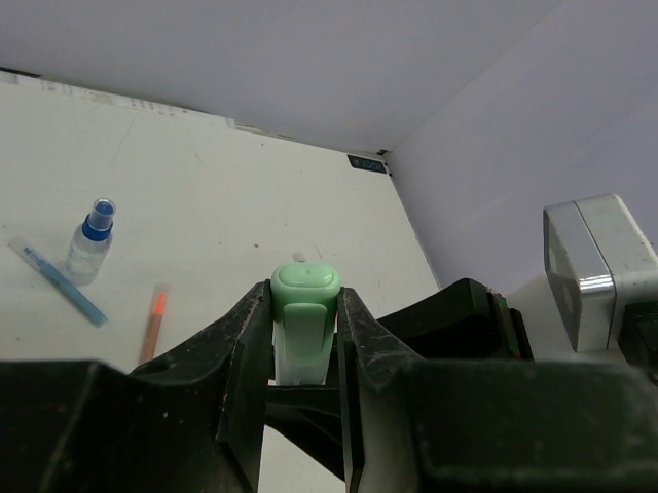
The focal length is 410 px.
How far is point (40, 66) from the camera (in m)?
0.510
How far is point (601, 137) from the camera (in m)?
0.639
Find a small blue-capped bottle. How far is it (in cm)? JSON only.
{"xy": [92, 240], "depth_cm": 35.4}
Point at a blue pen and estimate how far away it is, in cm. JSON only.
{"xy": [56, 279], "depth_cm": 39.8}
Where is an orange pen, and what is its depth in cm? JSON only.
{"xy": [154, 320], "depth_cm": 43.7}
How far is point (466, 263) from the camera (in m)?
0.816
